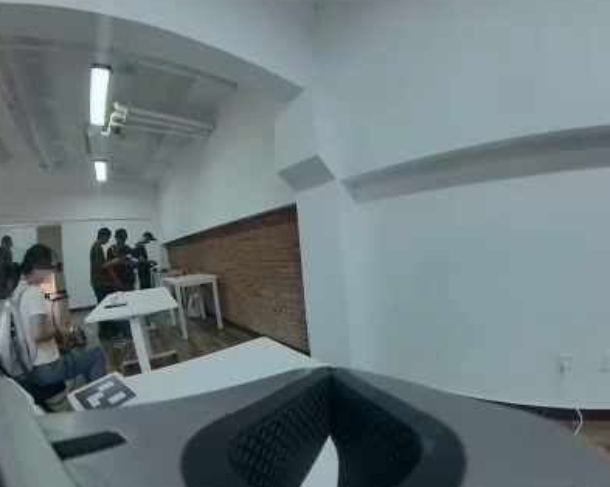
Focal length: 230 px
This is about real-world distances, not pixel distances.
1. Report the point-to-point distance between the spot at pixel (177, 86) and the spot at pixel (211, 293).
Somewhere around 248 cm.
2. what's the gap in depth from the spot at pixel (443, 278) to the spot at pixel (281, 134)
Something like 35 cm.
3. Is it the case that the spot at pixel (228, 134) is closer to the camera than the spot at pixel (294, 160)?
No.
